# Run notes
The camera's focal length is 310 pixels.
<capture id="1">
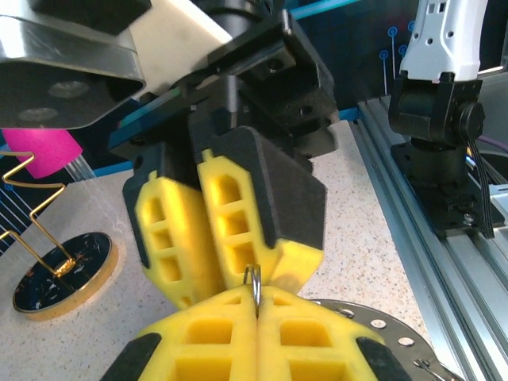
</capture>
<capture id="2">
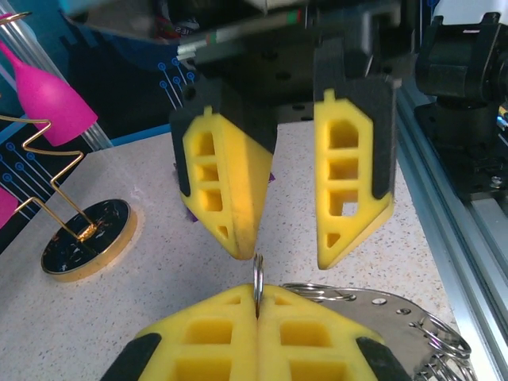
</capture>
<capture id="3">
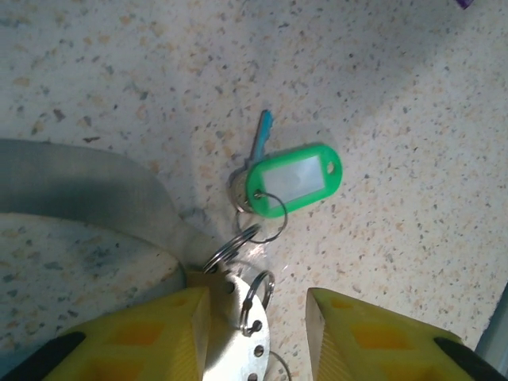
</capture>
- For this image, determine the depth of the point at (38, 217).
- 8.3 cm
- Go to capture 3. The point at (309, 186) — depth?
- 12.6 cm
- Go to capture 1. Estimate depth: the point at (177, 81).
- 12.5 cm
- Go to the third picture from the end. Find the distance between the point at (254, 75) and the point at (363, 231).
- 31.9 cm
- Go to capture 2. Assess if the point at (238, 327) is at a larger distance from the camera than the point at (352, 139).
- no
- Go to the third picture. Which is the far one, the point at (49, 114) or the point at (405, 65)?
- the point at (405, 65)
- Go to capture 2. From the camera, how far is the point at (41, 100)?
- 43.0 cm
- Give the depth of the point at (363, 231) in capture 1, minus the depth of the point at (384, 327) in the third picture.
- 31.4 cm
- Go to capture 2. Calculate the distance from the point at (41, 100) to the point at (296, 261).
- 41.1 cm
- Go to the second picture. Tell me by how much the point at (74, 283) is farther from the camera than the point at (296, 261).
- 9.6 cm
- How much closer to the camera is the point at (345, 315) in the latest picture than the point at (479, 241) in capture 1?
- 25.5 cm
